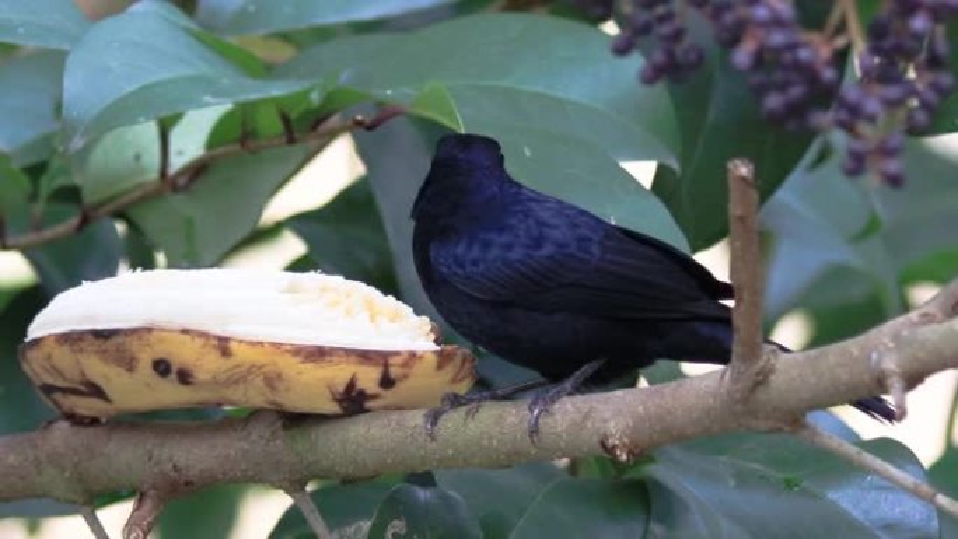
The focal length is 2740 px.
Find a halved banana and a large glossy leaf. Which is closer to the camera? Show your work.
Halved banana: at (238, 345), depth ~ 78.9 cm
Large glossy leaf: at (506, 81), depth ~ 89.3 cm
Comparison: 78.9 < 89.3
Closer to the camera: halved banana
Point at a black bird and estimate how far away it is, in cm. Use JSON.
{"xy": [559, 282], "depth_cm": 92.5}
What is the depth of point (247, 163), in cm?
97.7
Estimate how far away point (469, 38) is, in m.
0.919
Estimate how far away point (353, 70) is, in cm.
92.5
